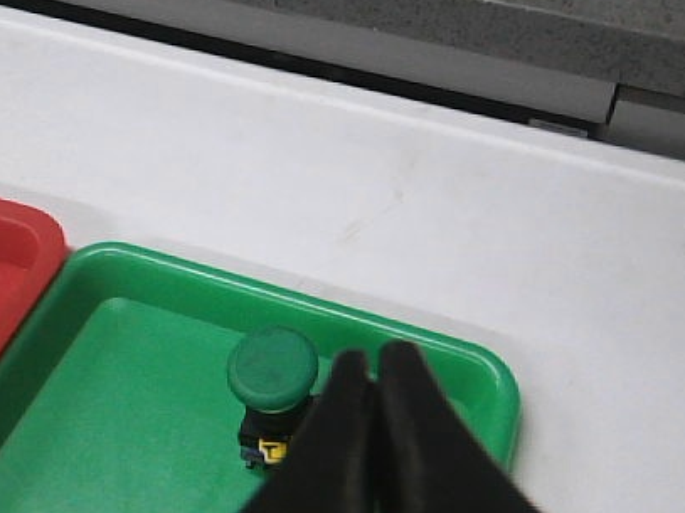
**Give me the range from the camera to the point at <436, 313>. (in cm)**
The distance from the camera to the point at <436, 313> is 45.8 cm.

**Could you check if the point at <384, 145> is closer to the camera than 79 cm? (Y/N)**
Y.

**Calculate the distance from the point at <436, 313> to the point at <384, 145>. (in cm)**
The 3D distance between the point at <436, 313> and the point at <384, 145> comes to 13.3 cm.

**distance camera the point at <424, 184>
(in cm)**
Measured from the camera, the point at <424, 184> is 51.7 cm away.

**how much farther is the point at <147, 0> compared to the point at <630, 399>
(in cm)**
The depth of the point at <147, 0> exceeds that of the point at <630, 399> by 15.7 cm.

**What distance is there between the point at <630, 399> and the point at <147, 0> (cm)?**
As the crow flies, the point at <630, 399> to the point at <147, 0> is 41.5 cm.

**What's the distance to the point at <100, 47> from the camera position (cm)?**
The estimated depth of the point at <100, 47> from the camera is 60.0 cm.

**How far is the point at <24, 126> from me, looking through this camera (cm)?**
The point at <24, 126> appears at a camera distance of 55.4 cm.

